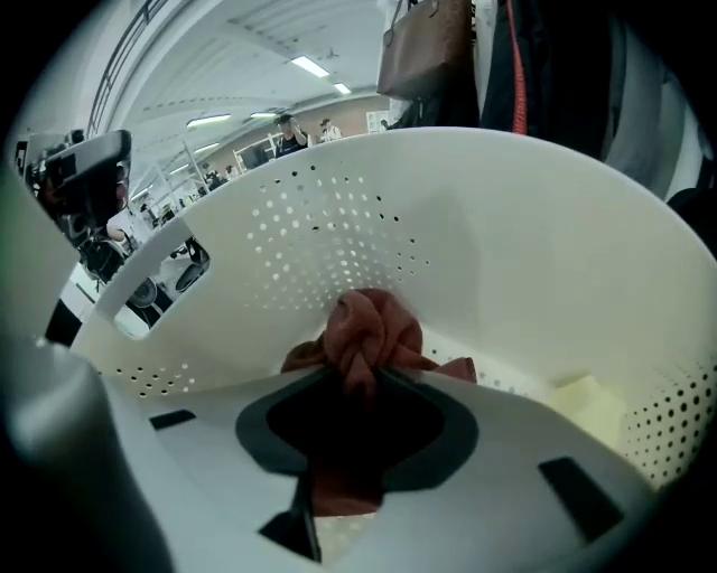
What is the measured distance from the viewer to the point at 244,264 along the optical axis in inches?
3.65

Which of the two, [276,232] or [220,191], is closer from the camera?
[220,191]

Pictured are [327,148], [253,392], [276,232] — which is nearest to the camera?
[253,392]

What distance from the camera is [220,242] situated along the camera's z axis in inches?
3.05

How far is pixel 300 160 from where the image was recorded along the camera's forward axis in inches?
3.41

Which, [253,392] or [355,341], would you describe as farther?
[355,341]

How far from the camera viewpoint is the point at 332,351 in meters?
0.102

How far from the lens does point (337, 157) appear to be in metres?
0.083

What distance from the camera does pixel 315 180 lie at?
0.094 m

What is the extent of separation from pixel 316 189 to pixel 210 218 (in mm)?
64

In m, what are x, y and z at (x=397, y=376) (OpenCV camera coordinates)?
(0.022, 0.050, 0.085)

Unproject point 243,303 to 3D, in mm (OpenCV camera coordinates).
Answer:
(-72, 12, 95)

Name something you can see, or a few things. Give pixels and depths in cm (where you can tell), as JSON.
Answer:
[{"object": "yellow cloth", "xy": [587, 401]}, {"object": "towel", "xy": [365, 323], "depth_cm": 10.5}]

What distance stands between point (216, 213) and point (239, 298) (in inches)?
2.03

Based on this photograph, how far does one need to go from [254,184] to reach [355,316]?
102mm

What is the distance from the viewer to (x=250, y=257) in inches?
3.71

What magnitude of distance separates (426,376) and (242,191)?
0.145 meters

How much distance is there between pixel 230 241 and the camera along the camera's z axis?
8.2 cm
